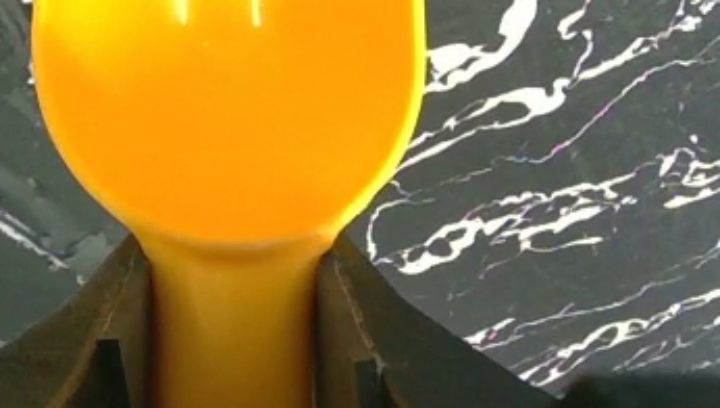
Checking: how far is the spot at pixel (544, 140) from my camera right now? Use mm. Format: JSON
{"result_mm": 378}
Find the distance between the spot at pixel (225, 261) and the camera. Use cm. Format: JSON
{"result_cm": 12.2}
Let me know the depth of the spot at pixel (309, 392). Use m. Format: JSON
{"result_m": 0.122}
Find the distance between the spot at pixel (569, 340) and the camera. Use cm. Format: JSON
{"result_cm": 52.4}
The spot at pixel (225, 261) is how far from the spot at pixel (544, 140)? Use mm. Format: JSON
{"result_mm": 274}
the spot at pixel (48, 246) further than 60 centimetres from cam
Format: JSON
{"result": false}
